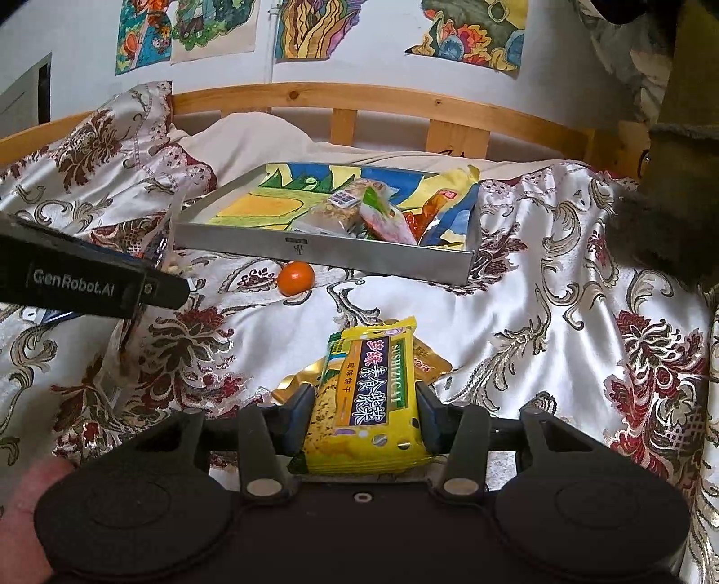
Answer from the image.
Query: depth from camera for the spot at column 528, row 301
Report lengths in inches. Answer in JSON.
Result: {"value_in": 10.3}
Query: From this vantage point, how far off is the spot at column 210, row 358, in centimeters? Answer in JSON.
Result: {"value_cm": 21.3}
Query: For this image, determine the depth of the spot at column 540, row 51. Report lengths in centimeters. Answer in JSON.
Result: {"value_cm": 46.4}
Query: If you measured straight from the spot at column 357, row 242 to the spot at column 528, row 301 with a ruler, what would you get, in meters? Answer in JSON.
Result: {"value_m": 0.160}
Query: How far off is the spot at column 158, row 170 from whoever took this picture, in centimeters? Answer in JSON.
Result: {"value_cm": 45.2}
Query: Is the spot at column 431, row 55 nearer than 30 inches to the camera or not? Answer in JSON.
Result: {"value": true}
